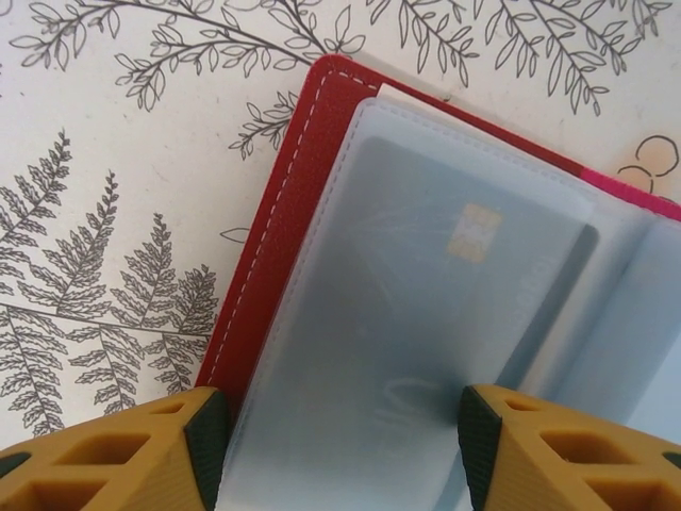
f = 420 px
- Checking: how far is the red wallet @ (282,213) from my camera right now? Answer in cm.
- 8.6 cm.
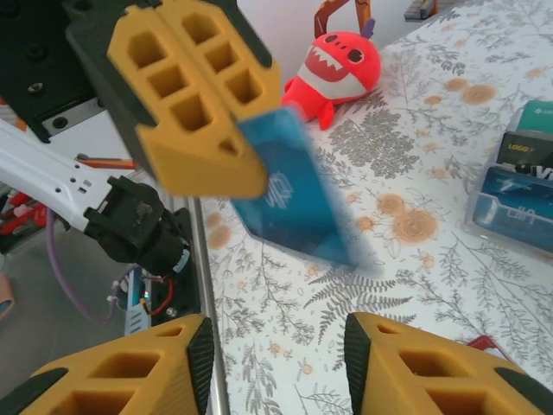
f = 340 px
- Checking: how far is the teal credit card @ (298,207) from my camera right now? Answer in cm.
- 10.5 cm.
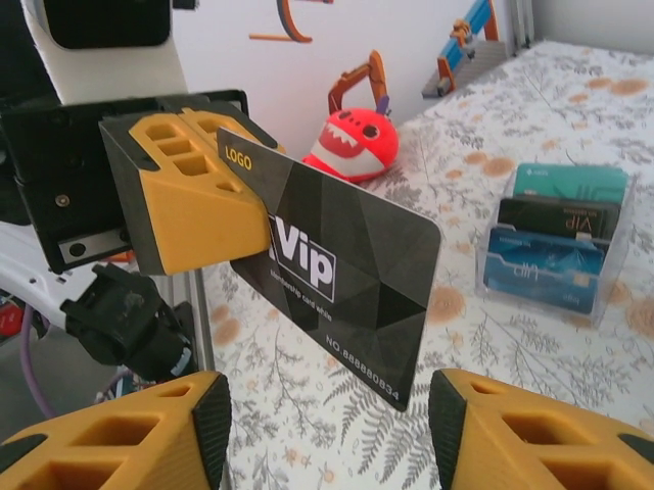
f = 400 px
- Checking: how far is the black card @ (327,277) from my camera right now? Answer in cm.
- 10.7 cm.
